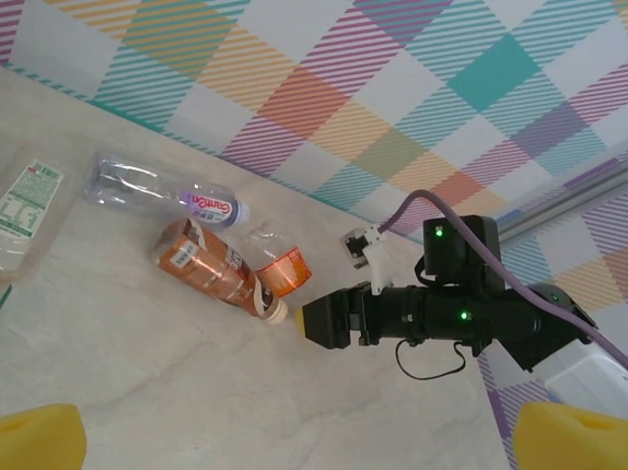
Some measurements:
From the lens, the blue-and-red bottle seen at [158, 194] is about 443 mm away.
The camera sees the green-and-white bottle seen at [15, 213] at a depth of 323 mm.
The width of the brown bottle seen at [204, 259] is 53 mm.
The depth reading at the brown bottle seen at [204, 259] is 422 mm.
